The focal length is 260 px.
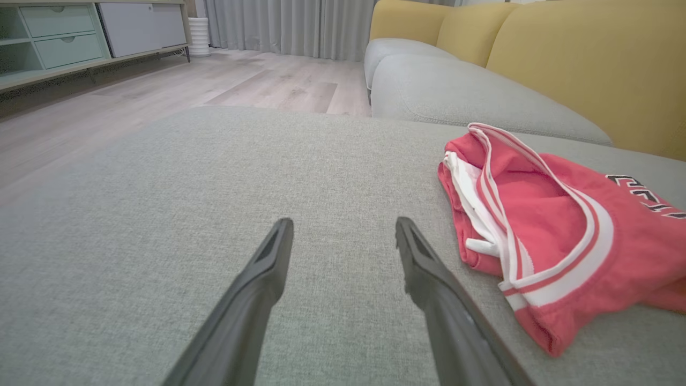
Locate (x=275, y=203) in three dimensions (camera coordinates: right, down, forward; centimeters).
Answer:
(-5.6, -0.2, 21.9)

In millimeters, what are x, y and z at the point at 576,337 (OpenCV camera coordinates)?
(141, 79, 151)

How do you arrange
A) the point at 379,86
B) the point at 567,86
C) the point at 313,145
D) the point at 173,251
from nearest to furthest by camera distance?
the point at 173,251 → the point at 313,145 → the point at 567,86 → the point at 379,86

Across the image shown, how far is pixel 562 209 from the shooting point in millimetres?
181

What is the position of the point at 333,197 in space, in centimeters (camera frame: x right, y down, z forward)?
(-0.9, -0.8, 23.0)

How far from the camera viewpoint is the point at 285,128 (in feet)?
1.164

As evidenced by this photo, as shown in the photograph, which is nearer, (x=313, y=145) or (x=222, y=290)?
(x=222, y=290)

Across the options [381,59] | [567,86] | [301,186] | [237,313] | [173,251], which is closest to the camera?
[237,313]

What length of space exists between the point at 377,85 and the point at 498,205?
118.2 cm

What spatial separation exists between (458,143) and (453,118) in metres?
0.415

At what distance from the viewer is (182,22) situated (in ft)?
7.386

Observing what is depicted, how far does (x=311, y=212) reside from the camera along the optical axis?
0.214 m

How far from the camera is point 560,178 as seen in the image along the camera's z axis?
0.211 m

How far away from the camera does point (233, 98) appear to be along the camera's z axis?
1639mm

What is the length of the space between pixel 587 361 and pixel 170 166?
35.7 cm

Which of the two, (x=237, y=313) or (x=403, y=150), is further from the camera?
(x=403, y=150)

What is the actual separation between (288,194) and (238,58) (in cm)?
323.9

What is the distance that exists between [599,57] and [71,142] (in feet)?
6.349

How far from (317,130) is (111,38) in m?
2.146

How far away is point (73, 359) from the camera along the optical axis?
0.412 ft

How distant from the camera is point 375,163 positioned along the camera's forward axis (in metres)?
0.281

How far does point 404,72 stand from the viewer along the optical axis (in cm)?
95.2

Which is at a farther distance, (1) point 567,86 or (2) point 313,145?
(1) point 567,86
